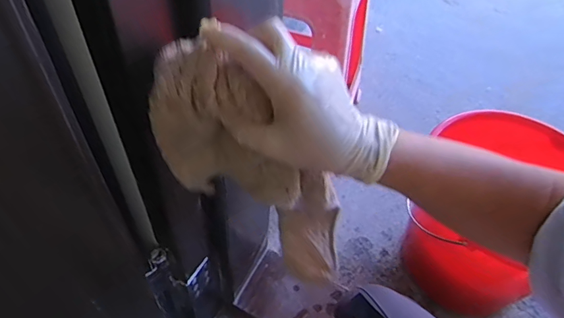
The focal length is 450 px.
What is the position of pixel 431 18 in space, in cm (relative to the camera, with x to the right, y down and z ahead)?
(52.3, -49.3, 158.2)

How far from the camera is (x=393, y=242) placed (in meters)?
1.021

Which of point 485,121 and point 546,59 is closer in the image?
point 485,121

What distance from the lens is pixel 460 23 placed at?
1586 millimetres

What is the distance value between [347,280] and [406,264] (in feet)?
0.436

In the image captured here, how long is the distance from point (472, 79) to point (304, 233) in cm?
116.4

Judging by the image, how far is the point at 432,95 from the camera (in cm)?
134.8

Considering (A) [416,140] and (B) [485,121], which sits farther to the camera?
(B) [485,121]

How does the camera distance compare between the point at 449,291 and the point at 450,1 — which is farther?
the point at 450,1

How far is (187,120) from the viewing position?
340mm

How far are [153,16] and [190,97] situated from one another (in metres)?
0.090

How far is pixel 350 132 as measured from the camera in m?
0.335

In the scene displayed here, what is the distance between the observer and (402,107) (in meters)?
1.316

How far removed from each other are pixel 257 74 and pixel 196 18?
105mm

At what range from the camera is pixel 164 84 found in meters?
0.331

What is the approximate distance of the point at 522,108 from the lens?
1.329 metres

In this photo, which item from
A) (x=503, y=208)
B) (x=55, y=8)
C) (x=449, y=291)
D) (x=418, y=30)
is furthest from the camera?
(x=418, y=30)

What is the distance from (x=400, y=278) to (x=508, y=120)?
0.386 m

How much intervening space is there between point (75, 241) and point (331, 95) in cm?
23.4

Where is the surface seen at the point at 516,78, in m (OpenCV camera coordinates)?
(0.713, -0.245, 1.369)

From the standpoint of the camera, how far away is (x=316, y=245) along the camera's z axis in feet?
1.457

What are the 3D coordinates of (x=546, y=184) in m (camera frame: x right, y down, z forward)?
(0.207, 0.020, 0.354)

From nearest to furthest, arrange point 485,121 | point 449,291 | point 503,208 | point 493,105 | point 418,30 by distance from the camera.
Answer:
point 503,208 < point 485,121 < point 449,291 < point 493,105 < point 418,30
